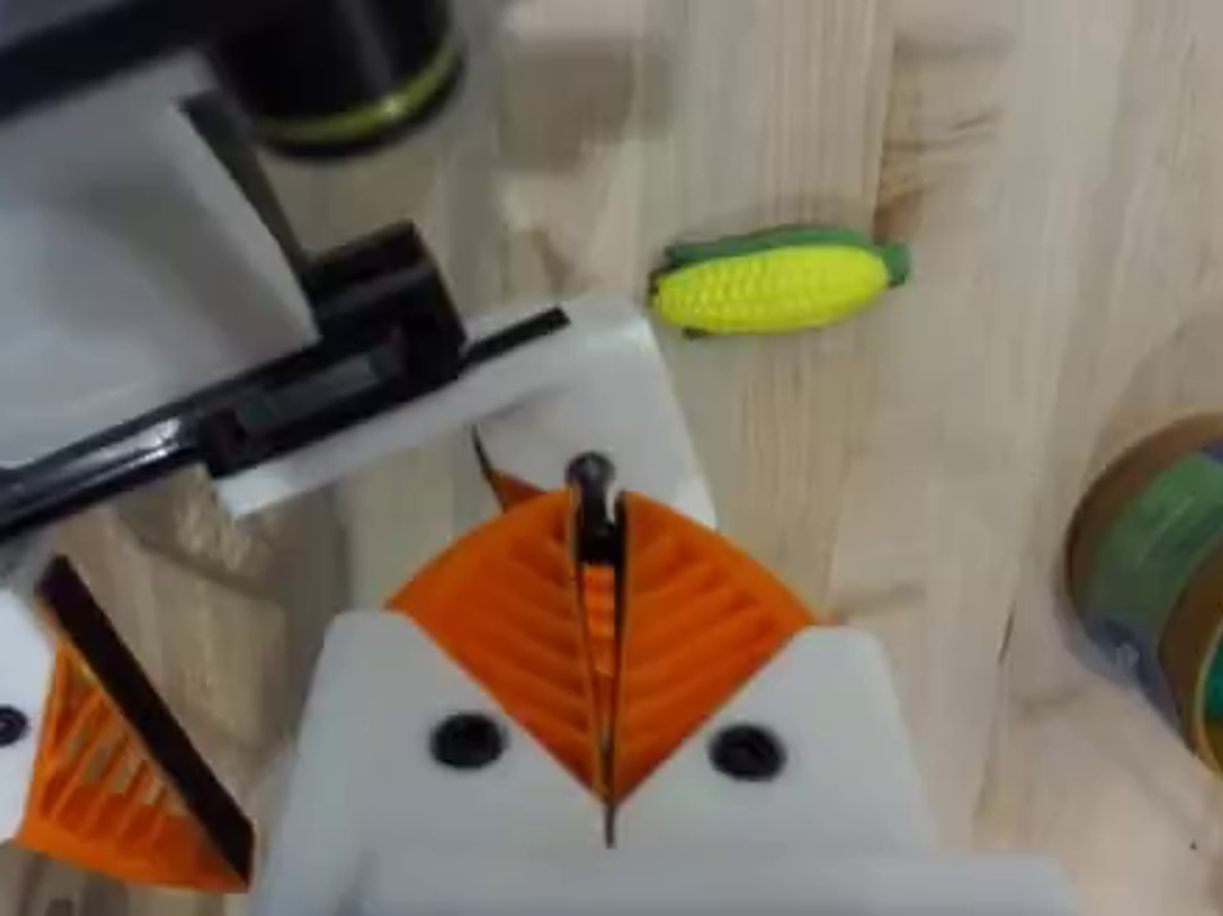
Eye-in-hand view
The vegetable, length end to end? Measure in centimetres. 9.6 cm
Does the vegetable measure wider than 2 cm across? yep
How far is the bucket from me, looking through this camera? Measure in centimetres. 37.2 cm
